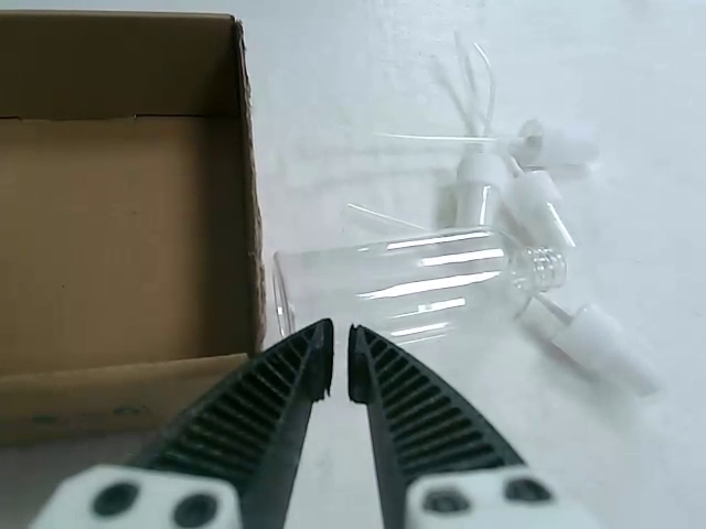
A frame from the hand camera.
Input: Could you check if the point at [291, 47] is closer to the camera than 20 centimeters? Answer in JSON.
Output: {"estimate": false}
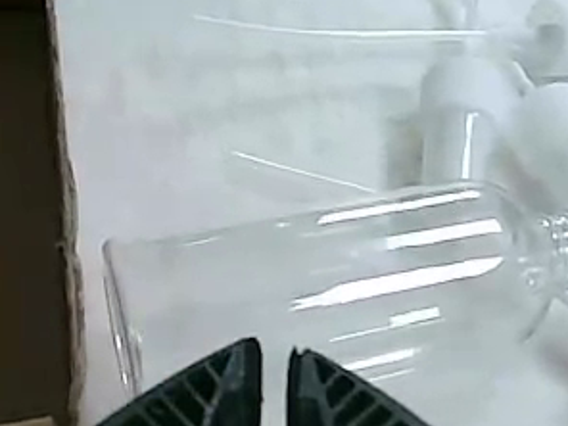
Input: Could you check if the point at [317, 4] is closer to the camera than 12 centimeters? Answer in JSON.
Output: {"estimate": false}
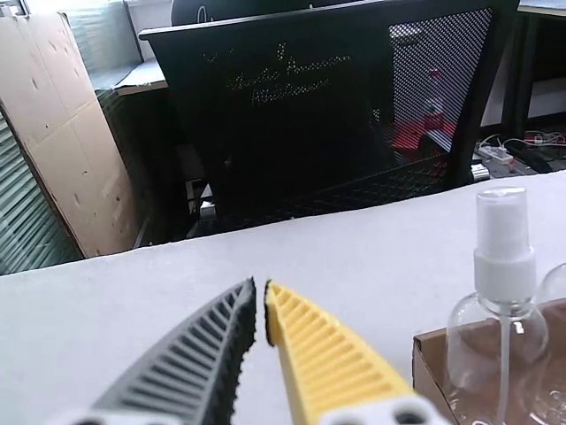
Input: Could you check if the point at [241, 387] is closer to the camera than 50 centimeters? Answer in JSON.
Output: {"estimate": true}
